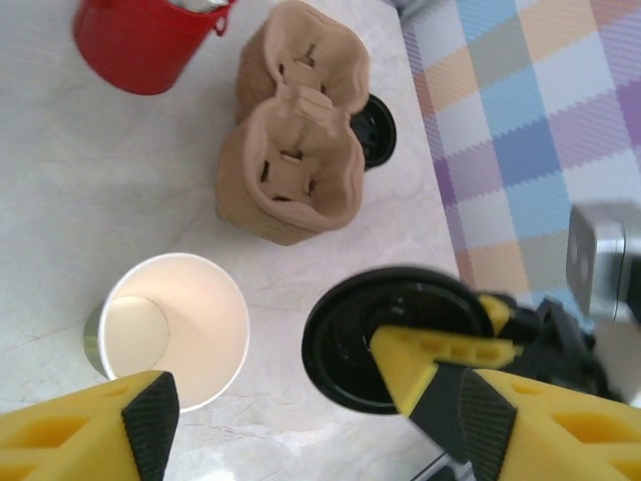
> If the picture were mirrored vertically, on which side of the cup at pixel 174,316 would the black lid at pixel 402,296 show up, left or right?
right
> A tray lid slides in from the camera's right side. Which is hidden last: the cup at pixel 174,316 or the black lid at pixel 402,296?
the cup
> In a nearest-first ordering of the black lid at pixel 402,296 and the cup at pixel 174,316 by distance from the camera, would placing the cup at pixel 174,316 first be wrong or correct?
wrong
